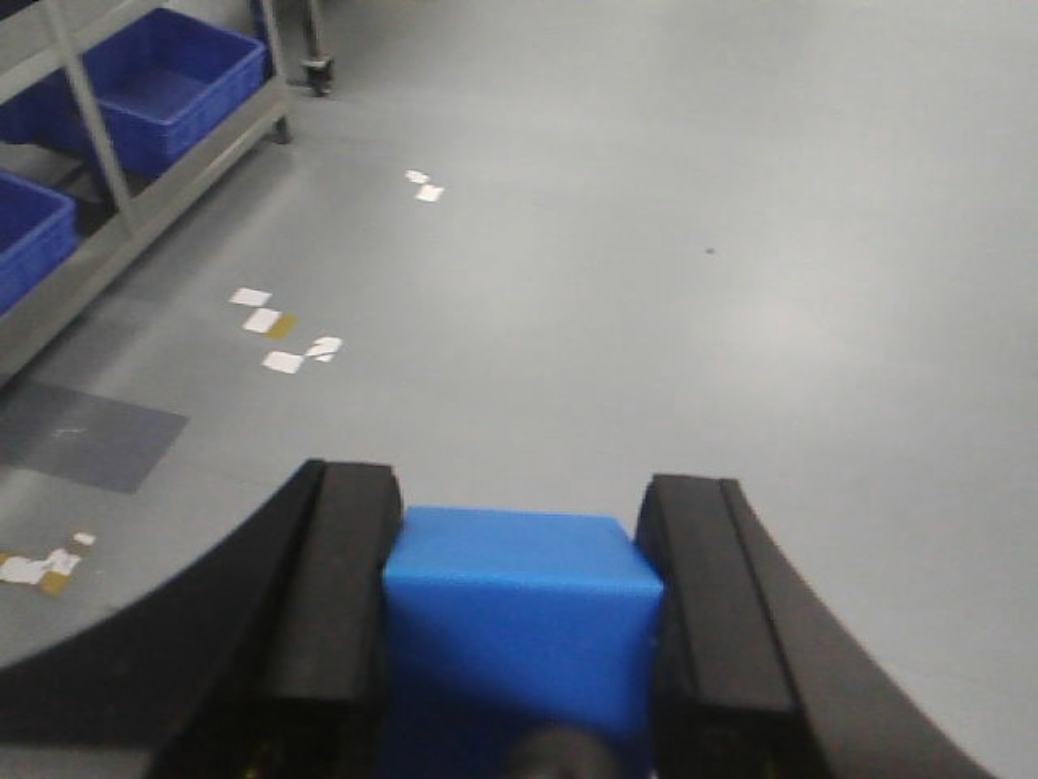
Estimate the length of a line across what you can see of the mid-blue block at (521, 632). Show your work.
Physical size ≈ 3.2 cm
Endpoints: (519, 744), (525, 513)
Apparent size = √((525 − 519)² + (744 − 513)²) = 231 px
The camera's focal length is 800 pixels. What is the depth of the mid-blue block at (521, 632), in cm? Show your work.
Distance = focal length × physical size / apparent size = 800 × 3.2 / 231 = 11.1 cm
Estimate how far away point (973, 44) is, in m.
2.68
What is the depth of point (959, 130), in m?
2.22
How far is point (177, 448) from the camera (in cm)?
130.7
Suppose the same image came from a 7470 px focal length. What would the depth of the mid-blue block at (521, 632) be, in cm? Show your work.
Distance = focal length × physical size / apparent size = 7470 × 3.2 / 231 = 103.5 cm
